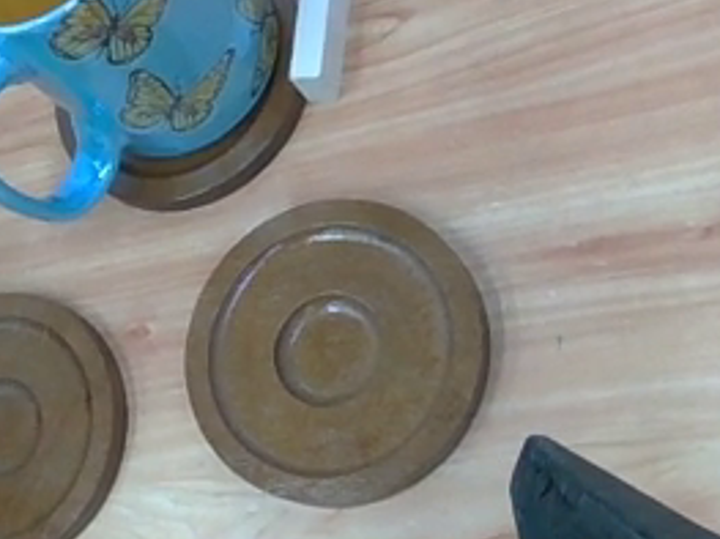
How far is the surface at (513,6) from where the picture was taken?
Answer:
44.3 centimetres
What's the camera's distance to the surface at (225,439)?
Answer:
42.0 centimetres
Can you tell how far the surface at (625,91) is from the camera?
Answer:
42.1 centimetres
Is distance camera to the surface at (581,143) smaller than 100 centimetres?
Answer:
yes
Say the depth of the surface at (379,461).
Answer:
40.1 centimetres
